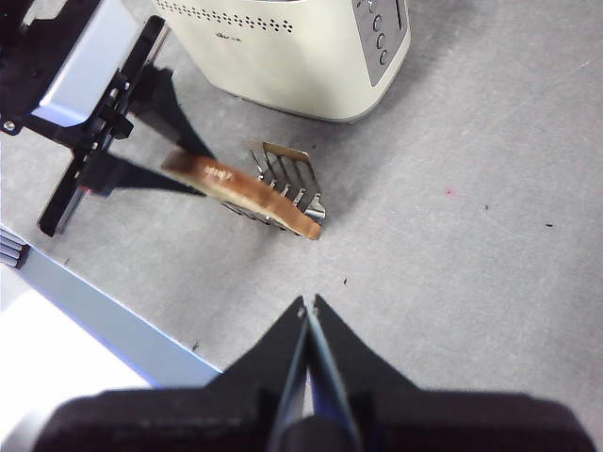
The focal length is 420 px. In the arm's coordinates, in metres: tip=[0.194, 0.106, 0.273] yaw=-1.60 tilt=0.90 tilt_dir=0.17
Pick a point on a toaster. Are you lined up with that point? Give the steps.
Toaster: at (317, 58)
Going straight down, the gripper lands at: (387, 413)
Offset right in the picture: about -0.029 m
Offset up in the picture: about 0.280 m
Picture right, in the arm's axes = (cos(yaw), sin(yaw)) = (cos(-1.60), sin(-1.60)) = (-0.029, -1.000)
Picture up, in the arm's axes = (-sin(yaw), cos(yaw)) = (1.000, -0.029)
Move = offset right * picture right + offset up * picture up = -0.029 * (-0.029, -1.000) + 0.280 * (1.000, -0.029) = (0.281, 0.021) m
New position = tip + move = (0.194, 0.106) + (0.281, 0.021) = (0.475, 0.127) m
Distance to move = sqrt(0.281^2 + 0.021^2) = 0.282 m
Lined up (within 0.02 m)? 0.282 >= 0.02, so no
